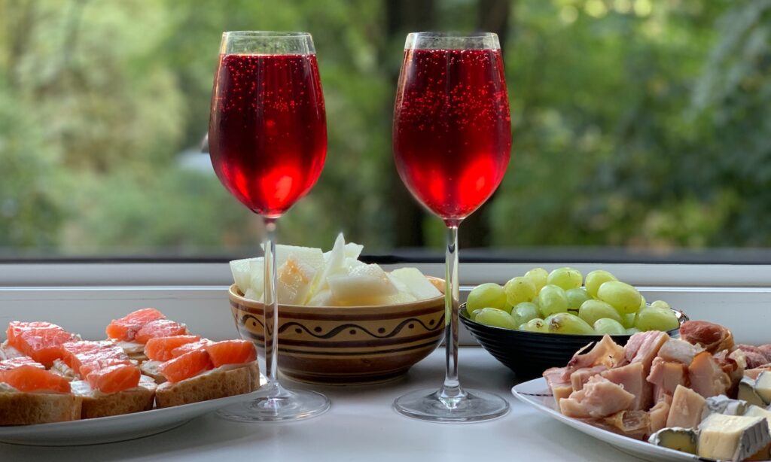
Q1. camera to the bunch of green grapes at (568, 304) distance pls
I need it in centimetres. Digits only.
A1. 94.8

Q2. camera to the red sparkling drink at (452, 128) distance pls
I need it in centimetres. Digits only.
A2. 84.1

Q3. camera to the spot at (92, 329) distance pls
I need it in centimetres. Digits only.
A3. 108.7

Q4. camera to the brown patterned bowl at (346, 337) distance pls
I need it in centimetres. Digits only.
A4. 89.7

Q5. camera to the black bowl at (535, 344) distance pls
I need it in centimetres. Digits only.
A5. 89.4

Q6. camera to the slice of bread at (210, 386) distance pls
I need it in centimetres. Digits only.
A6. 82.1

